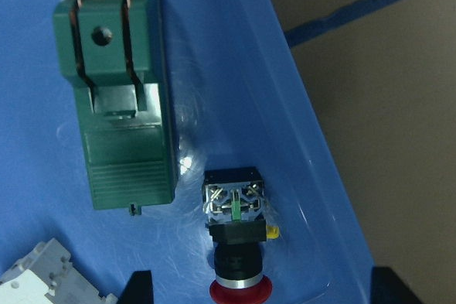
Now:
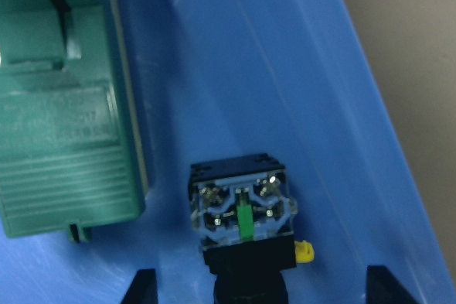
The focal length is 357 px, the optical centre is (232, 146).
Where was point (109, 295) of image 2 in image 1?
[146, 251]
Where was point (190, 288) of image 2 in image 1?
[199, 251]
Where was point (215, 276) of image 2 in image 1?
[215, 243]
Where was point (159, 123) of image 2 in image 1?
[186, 143]
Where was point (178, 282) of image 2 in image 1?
[192, 247]
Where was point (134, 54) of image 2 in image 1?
[173, 100]
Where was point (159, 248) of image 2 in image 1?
[181, 223]
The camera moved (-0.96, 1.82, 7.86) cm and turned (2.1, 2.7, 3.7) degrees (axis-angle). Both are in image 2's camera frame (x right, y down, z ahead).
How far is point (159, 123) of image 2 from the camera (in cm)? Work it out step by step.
In image 1: (186, 143)
Lens distortion: small
Without the rotation = (186, 143) rotated by (-2.1, -2.7, -3.7) degrees = (169, 160)
Shift in y = 160 - 123 = 37 px
Pixels from centre = 160 - 146 = 14 px
Depth = (focal length × move down - pixels from centre × move ahead) / shift = (357 × 1.82 - 14 × 7.86) / 37 = (649.74 - 110.04) / 37 = 539.7 / 37 = 14.6 cm
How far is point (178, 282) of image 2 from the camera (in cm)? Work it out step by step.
In image 1: (192, 247)
Lens distortion: small
Without the rotation = (192, 247) rotated by (-2.1, -2.7, -3.7) degrees = (181, 265)
Shift in y = 265 - 282 = -17 px
Pixels from centre = 265 - 146 = 119 px
Depth = (focal length × move down - pixels from centre × move ahead) / shift = (357 × 1.82 - 119 × 7.86) / (-17) = (649.74 - 935.34) / (-17) = -285.6 / (-17) = 16.8 cm
